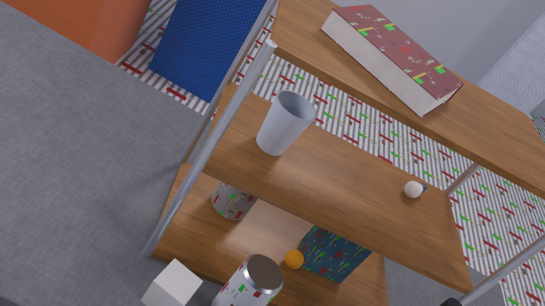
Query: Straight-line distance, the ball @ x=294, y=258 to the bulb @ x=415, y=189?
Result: 24.1 cm.
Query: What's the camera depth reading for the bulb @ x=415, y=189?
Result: 87.3 cm.
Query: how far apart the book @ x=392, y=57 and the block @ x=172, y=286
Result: 43.1 cm.
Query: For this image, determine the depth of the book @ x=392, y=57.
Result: 63.2 cm.
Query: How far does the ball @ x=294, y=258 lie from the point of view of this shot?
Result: 90.6 cm.
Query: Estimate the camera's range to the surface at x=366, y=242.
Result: 74.5 cm.
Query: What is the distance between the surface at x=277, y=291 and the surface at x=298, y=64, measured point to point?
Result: 33.0 cm.
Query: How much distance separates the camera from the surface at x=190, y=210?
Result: 90.5 cm.
